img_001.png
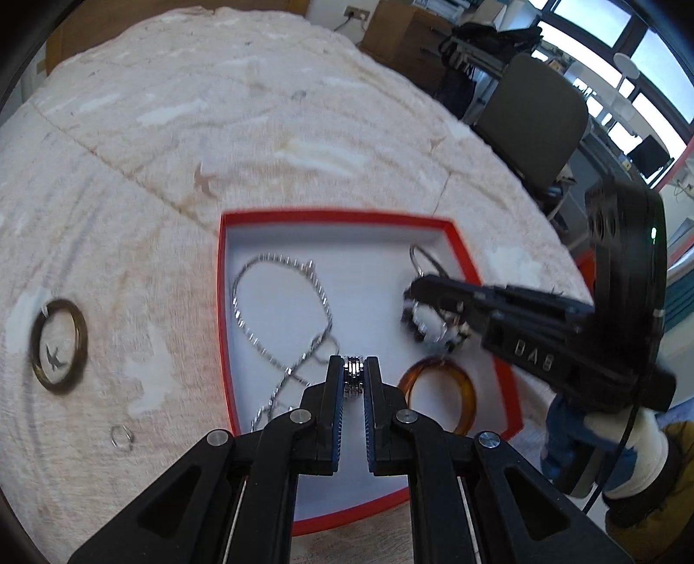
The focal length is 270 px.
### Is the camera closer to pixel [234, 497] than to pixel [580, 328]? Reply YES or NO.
YES

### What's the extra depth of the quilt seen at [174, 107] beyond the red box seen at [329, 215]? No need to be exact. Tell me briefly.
That's about 62 mm.

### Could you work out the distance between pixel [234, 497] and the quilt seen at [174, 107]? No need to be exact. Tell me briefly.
My estimate is 466 mm.

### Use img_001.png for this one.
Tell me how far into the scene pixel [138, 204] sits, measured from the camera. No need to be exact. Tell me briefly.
It's about 177 mm away.

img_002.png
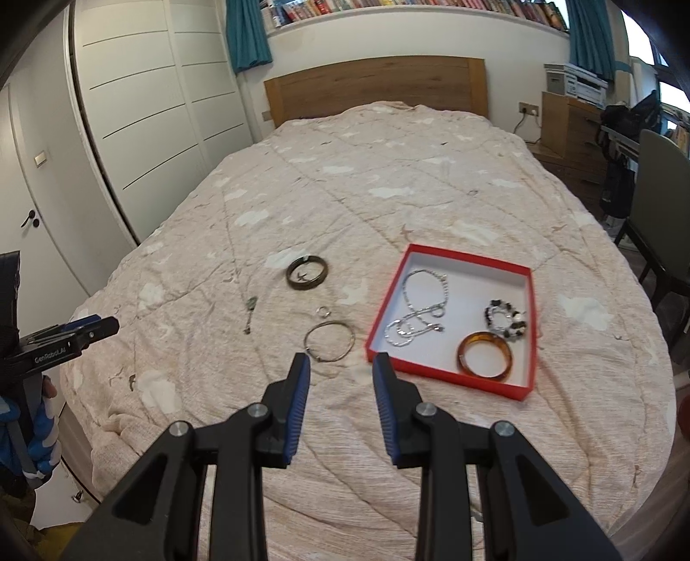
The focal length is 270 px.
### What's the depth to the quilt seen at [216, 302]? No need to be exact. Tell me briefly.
442 mm.

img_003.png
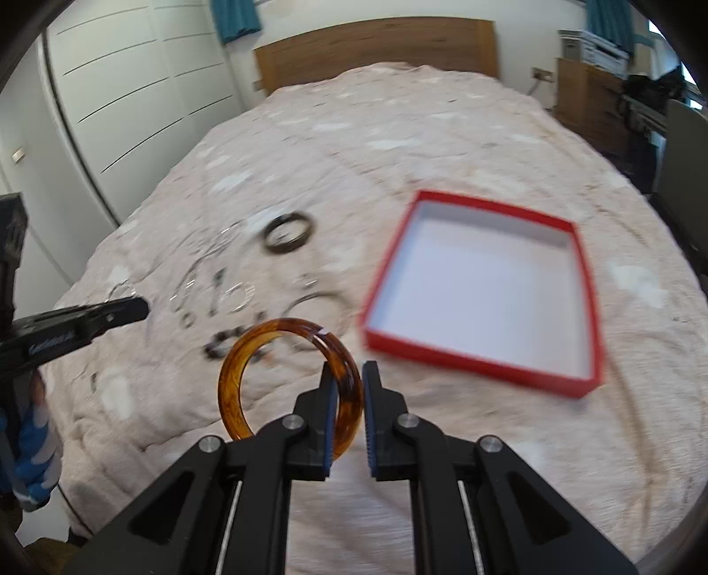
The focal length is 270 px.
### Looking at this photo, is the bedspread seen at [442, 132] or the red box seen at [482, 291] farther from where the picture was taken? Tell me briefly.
the bedspread

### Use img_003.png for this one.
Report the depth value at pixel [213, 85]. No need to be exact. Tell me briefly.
Pixel [213, 85] sits about 1233 mm away.

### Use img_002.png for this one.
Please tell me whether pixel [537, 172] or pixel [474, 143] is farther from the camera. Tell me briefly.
Looks like pixel [474, 143].

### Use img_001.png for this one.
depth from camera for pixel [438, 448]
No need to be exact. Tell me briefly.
Close to 63 mm.

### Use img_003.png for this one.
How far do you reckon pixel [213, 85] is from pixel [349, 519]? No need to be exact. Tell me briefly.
It comes to 2135 mm.

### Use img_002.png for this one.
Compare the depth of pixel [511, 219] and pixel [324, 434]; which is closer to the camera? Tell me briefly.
That would be pixel [324, 434].

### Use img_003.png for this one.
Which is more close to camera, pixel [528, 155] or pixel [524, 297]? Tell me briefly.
That would be pixel [524, 297].

